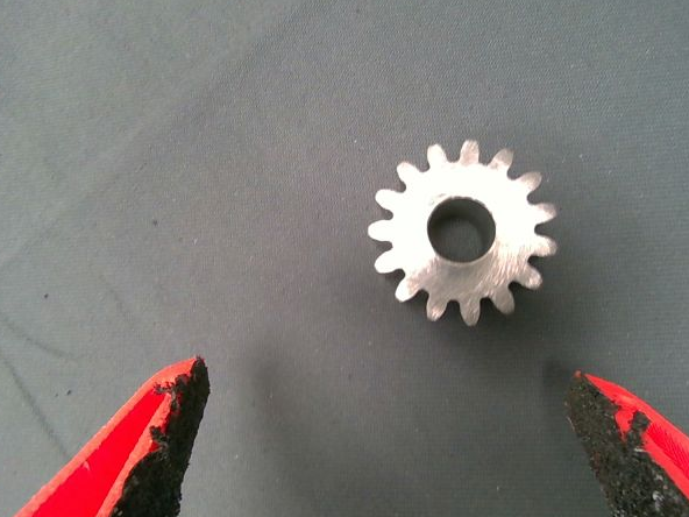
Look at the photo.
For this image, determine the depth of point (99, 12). 0.145 metres
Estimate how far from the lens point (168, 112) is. 0.139 metres
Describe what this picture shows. A small silver metal gear with a round hole in its centre lies on a dark grey surface, with two red and black gripper fingertips at the bottom edge.
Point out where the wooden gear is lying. The gear is shiny metal, not wooden, and it lies on the grey surface right of centre.
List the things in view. Metal gear, two gripper fingers, grey surface
